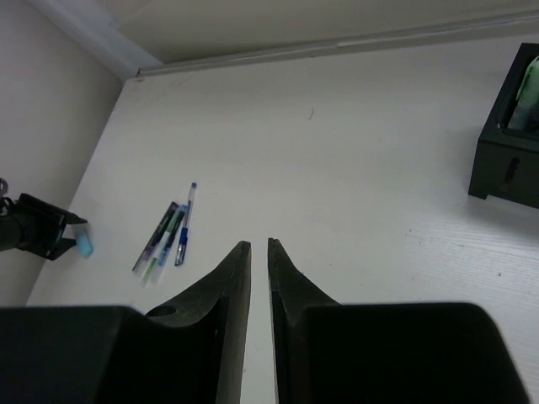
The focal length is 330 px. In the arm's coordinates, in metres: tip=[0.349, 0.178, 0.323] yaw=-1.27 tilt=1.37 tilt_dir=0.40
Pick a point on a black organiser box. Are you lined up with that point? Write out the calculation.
Black organiser box: at (506, 163)
Going straight down, the gripper lands at: (376, 323)
Gap right in the image ≈ 0.150 m
Gap up in the image ≈ 0.116 m
Image right, in the arm's axes = (cos(yaw), sin(yaw)) = (cos(-1.27), sin(-1.27)) = (0.296, -0.955)
Image up, in the arm's axes = (-sin(yaw), cos(yaw)) = (0.955, 0.296)
Move = gap right × image right + gap up × image up = 0.150 × (0.296, -0.955) + 0.116 × (0.955, 0.296) = (0.155, -0.109) m
New position = tip + move = (0.349, 0.178) + (0.155, -0.109) = (0.504, 0.069) m
Distance to move = √(0.155² + (-0.109)²) = 0.189 m
Lined up (within 0.02 m)? 0.189 ≥ 0.02, so no
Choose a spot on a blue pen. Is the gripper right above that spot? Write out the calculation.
Blue pen: at (182, 244)
Going straight down, the gripper lands at: (376, 323)
Gap right in the image ≈ -0.293 m
Gap up in the image ≈ 0.142 m
Image right, in the arm's axes = (cos(yaw), sin(yaw)) = (cos(-1.27), sin(-1.27)) = (0.296, -0.955)
Image up, in the arm's axes = (-sin(yaw), cos(yaw)) = (0.955, 0.296)
Move = gap right × image right + gap up × image up = -0.293 × (0.296, -0.955) + 0.142 × (0.955, 0.296) = (0.049, 0.322) m
New position = tip + move = (0.349, 0.178) + (0.049, 0.322) = (0.398, 0.500) m
Distance to move = √(0.049² + 0.322²) = 0.326 m
Lined up (within 0.02 m)? 0.326 ≥ 0.02, so no
